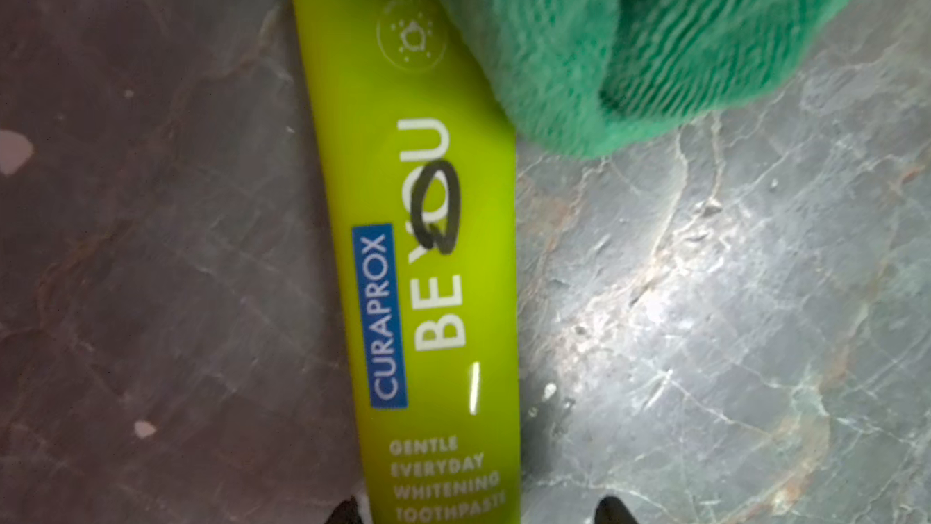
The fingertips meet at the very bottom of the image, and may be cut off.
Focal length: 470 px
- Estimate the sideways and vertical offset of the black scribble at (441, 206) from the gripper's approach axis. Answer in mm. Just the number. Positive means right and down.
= (-7, -57)
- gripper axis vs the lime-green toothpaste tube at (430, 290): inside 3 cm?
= no
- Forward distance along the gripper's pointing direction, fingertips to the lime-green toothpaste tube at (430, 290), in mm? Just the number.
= 14
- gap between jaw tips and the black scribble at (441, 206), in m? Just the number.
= 0.060
